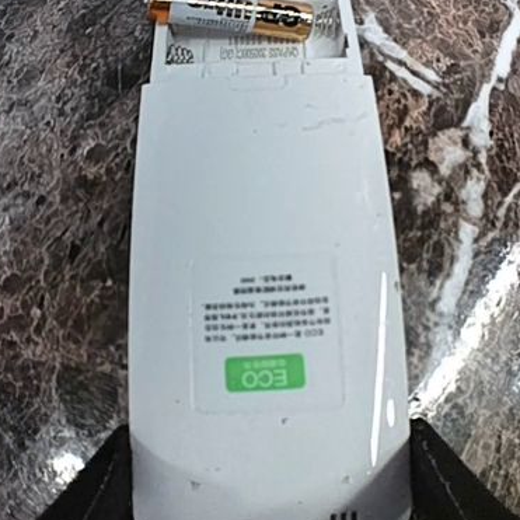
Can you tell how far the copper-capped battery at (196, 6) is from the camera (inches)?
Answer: ~4.4 inches
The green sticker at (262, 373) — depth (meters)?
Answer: ~0.086 meters
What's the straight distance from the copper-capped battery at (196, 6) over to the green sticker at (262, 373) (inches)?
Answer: ~3.4 inches
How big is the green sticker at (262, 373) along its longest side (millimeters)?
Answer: ~15 millimeters
